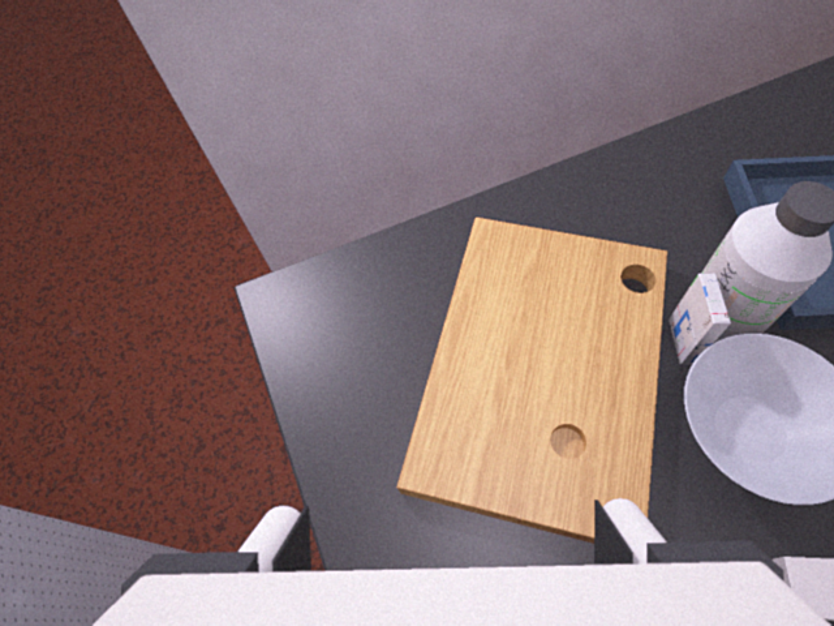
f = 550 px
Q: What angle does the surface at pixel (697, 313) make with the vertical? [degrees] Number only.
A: 0
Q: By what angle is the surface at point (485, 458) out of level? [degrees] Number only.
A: 0
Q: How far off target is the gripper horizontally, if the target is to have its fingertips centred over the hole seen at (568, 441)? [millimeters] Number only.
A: 105
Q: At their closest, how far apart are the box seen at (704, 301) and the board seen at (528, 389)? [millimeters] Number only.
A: 10
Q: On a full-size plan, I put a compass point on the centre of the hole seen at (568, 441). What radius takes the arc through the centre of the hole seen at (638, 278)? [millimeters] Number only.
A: 137
